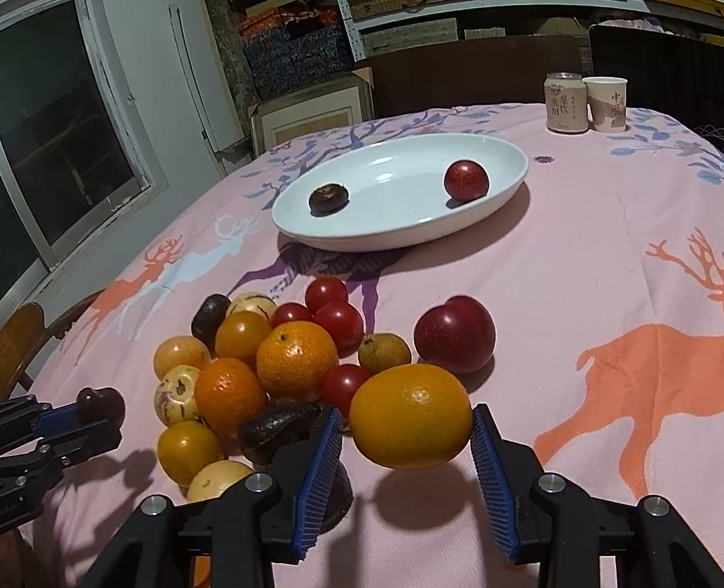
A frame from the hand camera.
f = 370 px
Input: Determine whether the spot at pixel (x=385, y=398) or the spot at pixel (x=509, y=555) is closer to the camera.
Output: The spot at pixel (x=509, y=555).
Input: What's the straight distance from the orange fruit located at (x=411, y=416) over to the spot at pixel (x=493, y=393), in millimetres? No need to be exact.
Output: 83 millimeters.
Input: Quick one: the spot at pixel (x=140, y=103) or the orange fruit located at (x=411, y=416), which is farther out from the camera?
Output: The spot at pixel (x=140, y=103).
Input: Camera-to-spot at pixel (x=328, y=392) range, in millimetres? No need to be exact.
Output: 176 millimeters.
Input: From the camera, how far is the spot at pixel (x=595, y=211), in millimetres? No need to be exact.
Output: 265 millimeters.
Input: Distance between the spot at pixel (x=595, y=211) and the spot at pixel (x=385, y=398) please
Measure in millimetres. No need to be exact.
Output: 272 millimeters.
